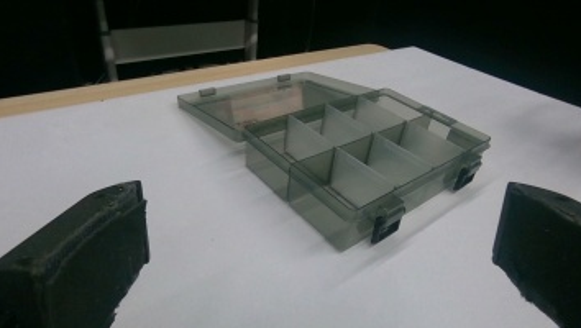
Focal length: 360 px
> Along the viewing direction, how far away is the point at (207, 161) (centimetres)? Reply in plain English.
Somewhere near 33.0 centimeters.
> How big is the depth gap between the point at (18, 59) and the point at (260, 166) (centimetres)? Reply in plain English.
90.6 centimeters more distance.
> How far does the point at (450, 133) sit from the point at (207, 161) (centimetres)? Reply in plain English.
Estimated: 24.5 centimeters.
> How far does the point at (439, 315) lie from the point of view of this shot (centimetres)? Reply in plain English.
It's roughly 22.5 centimeters from the lens.
> checking depth order, the point at (498, 307) or the point at (470, 223) nearer the camera? Reply in plain English.
The point at (498, 307) is closer.
> What's the distance to the point at (450, 133) from the camera position (centimetres)? Reply in plain English.
I'd estimate 36.6 centimeters.
